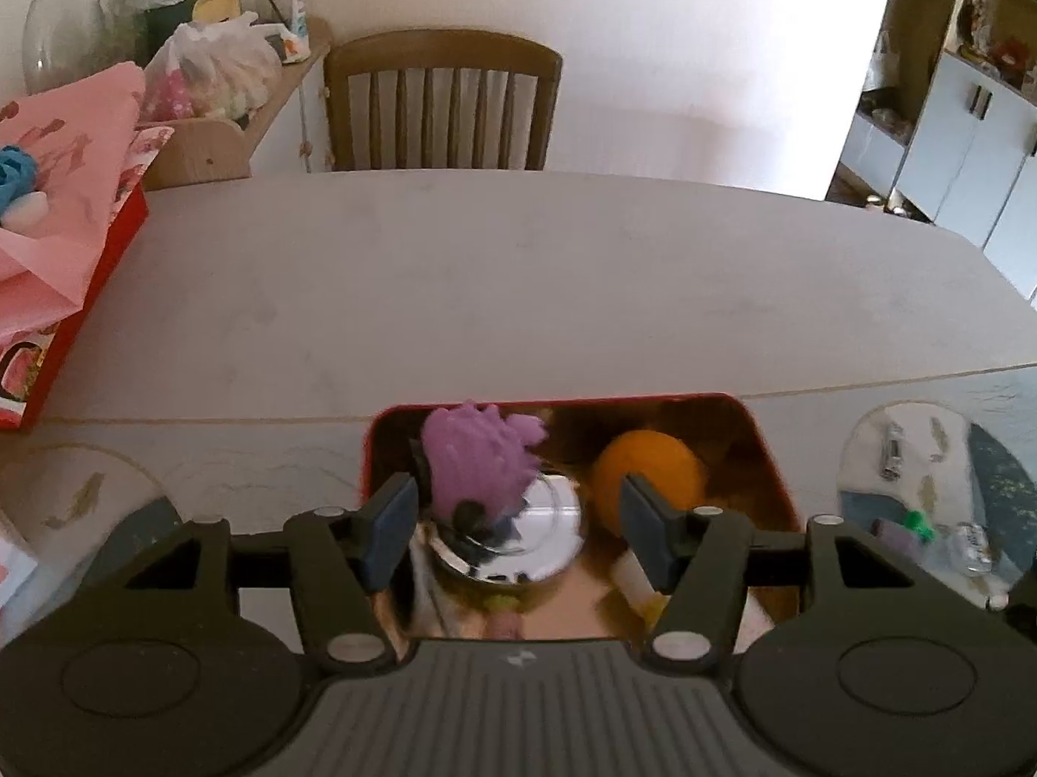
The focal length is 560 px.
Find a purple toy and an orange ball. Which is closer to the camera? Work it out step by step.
Purple toy: pixel (478, 454), depth ≈ 20.9 cm
Orange ball: pixel (655, 454), depth ≈ 23.7 cm
Compare the depths: 20.9 < 23.7
Closer to the camera: purple toy
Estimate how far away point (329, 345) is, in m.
0.35
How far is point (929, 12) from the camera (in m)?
1.90
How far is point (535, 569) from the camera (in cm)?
22.5
